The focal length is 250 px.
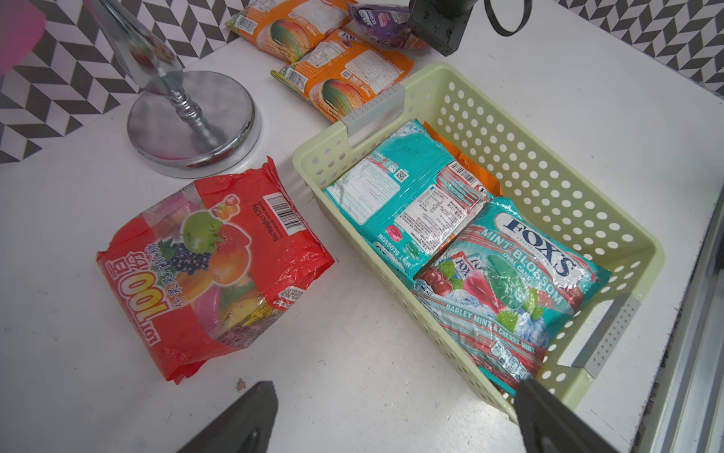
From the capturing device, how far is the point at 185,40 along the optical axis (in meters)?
0.366

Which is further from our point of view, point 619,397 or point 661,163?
point 661,163

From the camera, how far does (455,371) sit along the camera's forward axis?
257 millimetres

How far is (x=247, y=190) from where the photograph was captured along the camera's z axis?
0.814ft

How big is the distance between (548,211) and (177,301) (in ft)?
1.256

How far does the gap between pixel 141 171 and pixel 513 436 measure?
1.638 feet

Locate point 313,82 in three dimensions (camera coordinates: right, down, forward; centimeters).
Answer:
(-8.7, -19.5, 33.7)

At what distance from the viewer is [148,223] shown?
0.231 meters

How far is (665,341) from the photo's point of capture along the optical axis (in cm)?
28.2

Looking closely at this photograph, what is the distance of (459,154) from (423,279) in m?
0.175

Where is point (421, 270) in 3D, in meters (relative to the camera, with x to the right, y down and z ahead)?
(0.044, 0.030, 0.261)

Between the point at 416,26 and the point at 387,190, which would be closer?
the point at 387,190

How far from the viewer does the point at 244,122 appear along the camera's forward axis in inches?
12.61

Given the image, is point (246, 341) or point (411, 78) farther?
point (411, 78)

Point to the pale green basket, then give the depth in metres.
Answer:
(549, 187), 0.277 metres

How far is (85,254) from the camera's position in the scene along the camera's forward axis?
27.6cm

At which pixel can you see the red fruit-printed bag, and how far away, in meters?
(212, 267), 0.223 meters

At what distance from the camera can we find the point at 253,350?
0.252m

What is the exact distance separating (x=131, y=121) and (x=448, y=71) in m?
0.385
